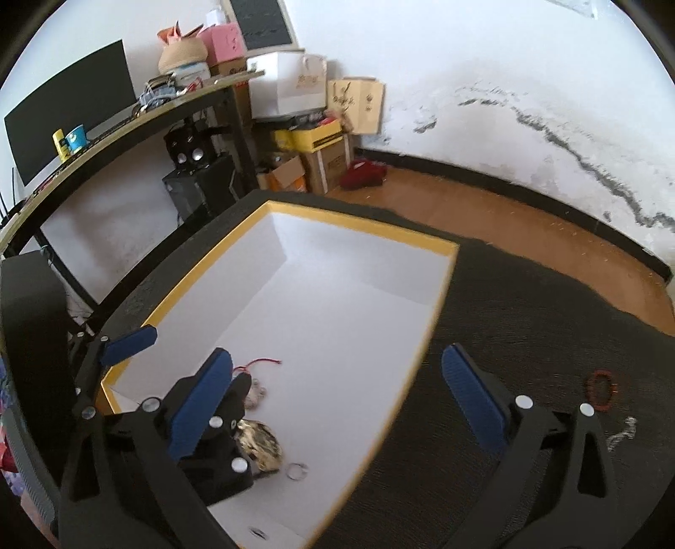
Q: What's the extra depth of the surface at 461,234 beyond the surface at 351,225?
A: 30.9 in.
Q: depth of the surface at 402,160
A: 58.5 in.
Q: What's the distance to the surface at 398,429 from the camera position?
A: 8.7 in.
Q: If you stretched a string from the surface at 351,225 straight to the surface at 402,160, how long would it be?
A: 56.7 in.
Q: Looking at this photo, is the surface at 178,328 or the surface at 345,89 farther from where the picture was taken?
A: The surface at 345,89.
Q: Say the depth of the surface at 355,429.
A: 8.8 in.
